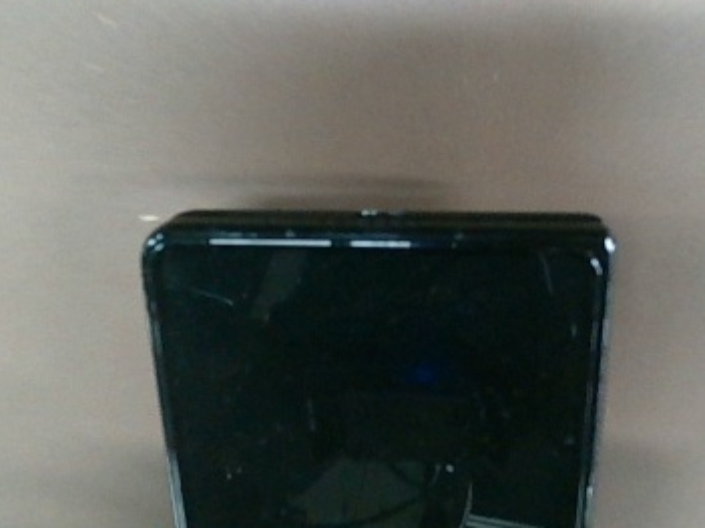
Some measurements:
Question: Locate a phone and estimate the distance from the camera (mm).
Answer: column 380, row 412, 127 millimetres

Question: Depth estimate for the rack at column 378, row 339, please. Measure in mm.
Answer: not found

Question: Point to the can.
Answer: can not found

